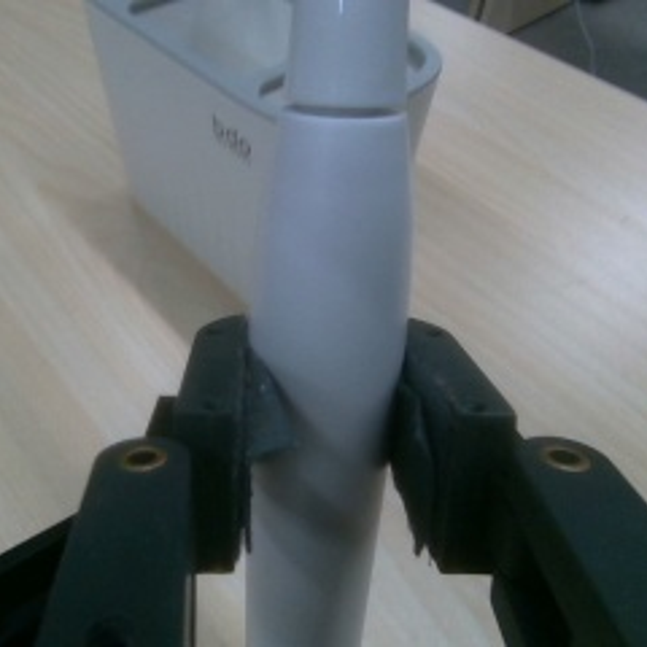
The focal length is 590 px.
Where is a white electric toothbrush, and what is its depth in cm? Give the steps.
Pixel: (332, 262)
Edge pixels: (251, 319), (404, 327)
Size in the image = sqrt((404 - 251)^2 + (327 - 319)^2) = 153 px
Actual size: about 2.3 cm
Distance = focal length * actual size / size in the image = 590 * 2.3 / 153 = 8.9 cm
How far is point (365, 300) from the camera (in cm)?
8.3
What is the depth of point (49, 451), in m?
0.24
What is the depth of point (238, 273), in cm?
26.6
